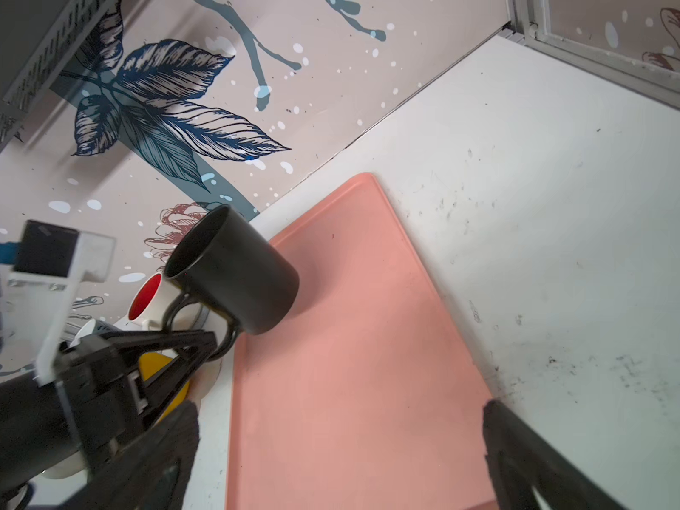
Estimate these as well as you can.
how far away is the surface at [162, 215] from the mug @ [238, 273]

Around 47.4cm, point to point.

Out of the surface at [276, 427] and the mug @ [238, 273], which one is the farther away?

The surface at [276, 427], by depth.

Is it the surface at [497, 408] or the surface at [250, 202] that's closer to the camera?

The surface at [497, 408] sits closer.

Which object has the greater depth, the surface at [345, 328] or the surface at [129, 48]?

The surface at [129, 48] is farther.

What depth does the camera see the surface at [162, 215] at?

61.1cm, roughly.

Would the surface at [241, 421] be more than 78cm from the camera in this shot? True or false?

false

